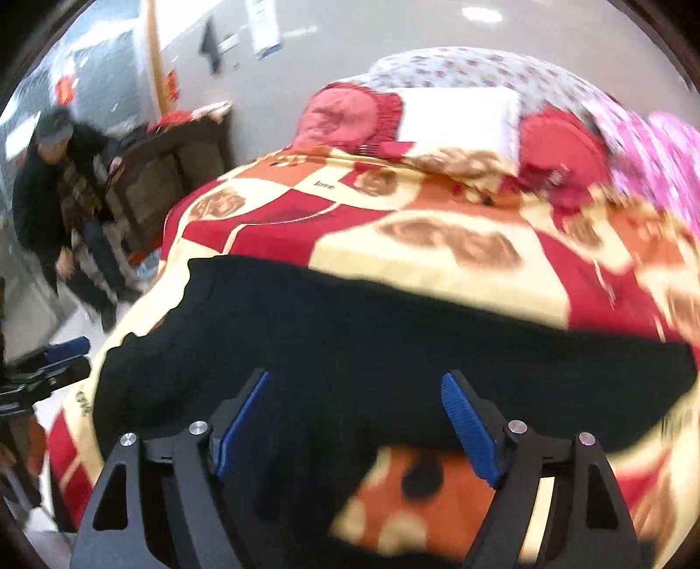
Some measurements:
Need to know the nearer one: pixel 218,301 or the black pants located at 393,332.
The black pants located at 393,332 is closer to the camera.
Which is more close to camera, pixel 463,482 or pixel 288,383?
Pixel 463,482 is in front.
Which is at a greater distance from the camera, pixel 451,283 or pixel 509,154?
That's pixel 509,154.
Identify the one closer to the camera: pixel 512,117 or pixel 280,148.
Pixel 512,117, by the look of it.
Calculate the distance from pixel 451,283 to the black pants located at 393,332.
Roughly 0.063 metres.
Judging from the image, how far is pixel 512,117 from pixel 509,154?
Just about 0.127 metres.
